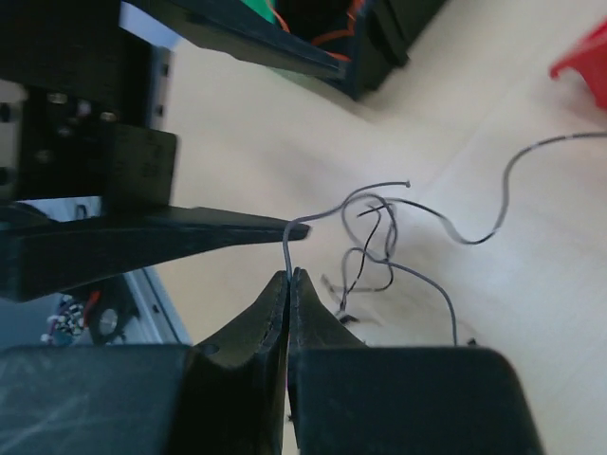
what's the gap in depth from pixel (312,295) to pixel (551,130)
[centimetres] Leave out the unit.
13.0
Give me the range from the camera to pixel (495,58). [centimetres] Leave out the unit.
28.1
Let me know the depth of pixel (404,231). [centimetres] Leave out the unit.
27.5
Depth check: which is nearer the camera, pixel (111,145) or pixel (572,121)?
pixel (111,145)
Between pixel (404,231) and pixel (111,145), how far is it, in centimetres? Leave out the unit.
19.8
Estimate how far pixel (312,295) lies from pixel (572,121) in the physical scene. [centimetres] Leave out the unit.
22.7
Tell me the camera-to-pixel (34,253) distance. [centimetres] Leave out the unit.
11.5
